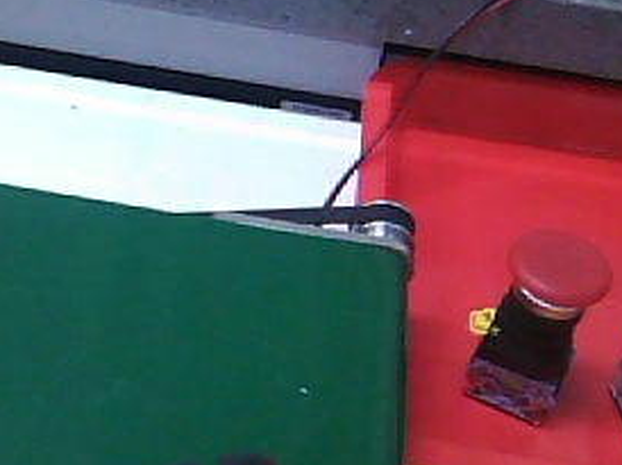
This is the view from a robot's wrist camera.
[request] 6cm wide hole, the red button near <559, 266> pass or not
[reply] Yes.
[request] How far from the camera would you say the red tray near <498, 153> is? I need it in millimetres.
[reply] It's 582mm away.
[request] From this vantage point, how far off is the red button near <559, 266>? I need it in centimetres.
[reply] That's 41.8cm.
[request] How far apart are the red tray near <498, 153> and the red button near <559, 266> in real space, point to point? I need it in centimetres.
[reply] Straight line: 17.5cm.
